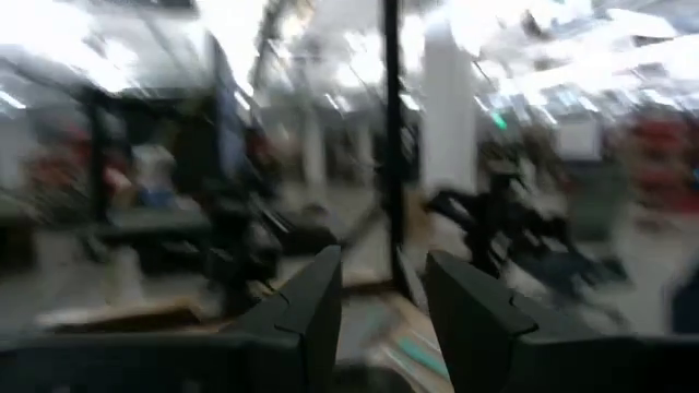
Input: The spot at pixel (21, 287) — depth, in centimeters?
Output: Approx. 277.4 centimeters.
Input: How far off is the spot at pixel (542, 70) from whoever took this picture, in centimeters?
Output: Approx. 400.4 centimeters.
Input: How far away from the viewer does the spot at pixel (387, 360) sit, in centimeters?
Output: Approx. 55.3 centimeters.
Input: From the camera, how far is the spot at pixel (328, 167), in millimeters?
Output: Approx. 4185 millimeters.
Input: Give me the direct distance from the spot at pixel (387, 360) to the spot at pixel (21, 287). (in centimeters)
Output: Approx. 350.9 centimeters.
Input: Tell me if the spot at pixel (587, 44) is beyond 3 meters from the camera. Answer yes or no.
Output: Yes.
